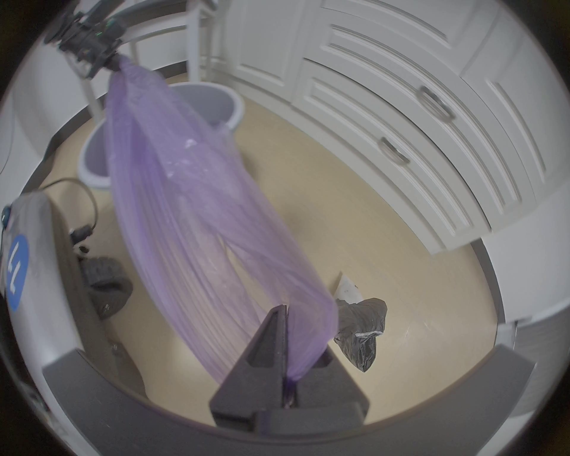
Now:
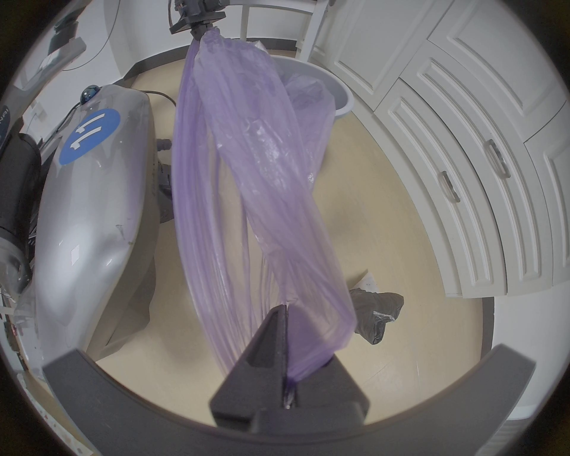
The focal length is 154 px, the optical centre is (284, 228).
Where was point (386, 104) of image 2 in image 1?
[300, 90]
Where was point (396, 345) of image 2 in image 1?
[401, 325]
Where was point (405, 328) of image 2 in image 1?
[403, 305]
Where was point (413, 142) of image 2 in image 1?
[341, 120]
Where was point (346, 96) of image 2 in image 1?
[233, 107]
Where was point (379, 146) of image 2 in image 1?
[309, 136]
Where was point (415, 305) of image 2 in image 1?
[403, 278]
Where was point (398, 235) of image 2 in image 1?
[359, 220]
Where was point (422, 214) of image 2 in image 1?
[376, 186]
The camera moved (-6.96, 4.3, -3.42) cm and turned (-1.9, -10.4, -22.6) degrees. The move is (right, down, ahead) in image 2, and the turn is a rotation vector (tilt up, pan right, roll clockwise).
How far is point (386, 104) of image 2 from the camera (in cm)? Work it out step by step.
Match in image 1: (300, 90)
Lens distortion: too large to triangulate
Depth ≈ 41.0 cm
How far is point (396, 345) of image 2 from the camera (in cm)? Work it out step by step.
Match in image 1: (401, 325)
Lens distortion: too large to triangulate
Depth ≈ 32.4 cm
